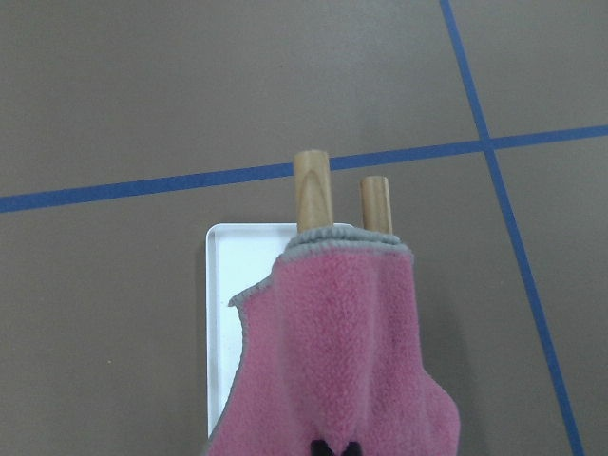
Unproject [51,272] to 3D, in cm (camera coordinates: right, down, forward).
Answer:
(-15.1, 2.5, 26.4)

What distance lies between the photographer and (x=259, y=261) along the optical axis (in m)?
0.293

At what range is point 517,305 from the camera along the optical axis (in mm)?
341

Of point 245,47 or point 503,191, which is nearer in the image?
point 245,47

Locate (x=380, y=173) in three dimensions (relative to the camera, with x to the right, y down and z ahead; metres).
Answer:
(0.057, -0.043, 0.334)

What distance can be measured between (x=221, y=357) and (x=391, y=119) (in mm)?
218

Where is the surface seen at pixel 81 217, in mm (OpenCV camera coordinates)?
(-139, -8, 275)

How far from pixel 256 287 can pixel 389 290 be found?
0.045 metres

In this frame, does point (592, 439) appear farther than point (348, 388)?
Yes

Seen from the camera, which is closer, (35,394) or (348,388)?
(348,388)

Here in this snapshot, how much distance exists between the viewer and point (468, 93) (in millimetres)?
373

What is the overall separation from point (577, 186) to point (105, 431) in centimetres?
40.3

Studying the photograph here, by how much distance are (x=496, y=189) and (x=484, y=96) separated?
83 mm

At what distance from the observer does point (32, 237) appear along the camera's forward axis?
0.266 meters

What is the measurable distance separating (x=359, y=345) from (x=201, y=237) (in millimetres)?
201

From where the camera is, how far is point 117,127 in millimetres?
293

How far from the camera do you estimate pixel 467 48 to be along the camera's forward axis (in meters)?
0.384

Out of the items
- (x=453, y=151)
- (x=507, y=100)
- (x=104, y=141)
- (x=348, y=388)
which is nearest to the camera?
(x=348, y=388)

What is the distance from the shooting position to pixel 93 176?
282mm

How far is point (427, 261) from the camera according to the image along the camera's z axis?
32.9cm

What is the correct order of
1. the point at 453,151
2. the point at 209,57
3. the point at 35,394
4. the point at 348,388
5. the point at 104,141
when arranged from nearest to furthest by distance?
1. the point at 348,388
2. the point at 35,394
3. the point at 104,141
4. the point at 209,57
5. the point at 453,151

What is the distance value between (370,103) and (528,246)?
0.171m

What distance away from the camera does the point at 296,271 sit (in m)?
0.116
